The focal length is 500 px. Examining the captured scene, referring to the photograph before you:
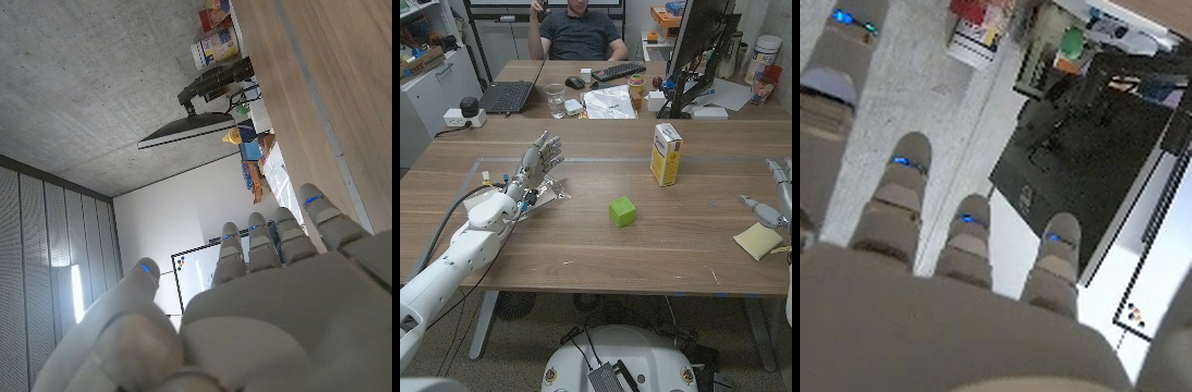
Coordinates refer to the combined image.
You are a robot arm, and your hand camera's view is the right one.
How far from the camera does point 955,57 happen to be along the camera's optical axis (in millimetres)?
1309

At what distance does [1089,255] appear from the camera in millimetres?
980

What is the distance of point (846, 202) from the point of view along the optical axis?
3.590 ft

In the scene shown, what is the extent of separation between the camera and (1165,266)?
213.2 centimetres

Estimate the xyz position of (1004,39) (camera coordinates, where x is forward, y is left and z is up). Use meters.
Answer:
(1.303, -0.029, 0.381)

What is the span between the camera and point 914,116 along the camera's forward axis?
47.90 inches

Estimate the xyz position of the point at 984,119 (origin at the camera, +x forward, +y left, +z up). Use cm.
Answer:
(185.2, 3.2, 26.5)

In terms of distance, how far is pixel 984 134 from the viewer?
1.960 metres

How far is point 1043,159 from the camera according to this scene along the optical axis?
4.050 ft

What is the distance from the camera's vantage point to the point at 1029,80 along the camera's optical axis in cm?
124.3

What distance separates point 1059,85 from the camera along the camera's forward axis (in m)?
1.289
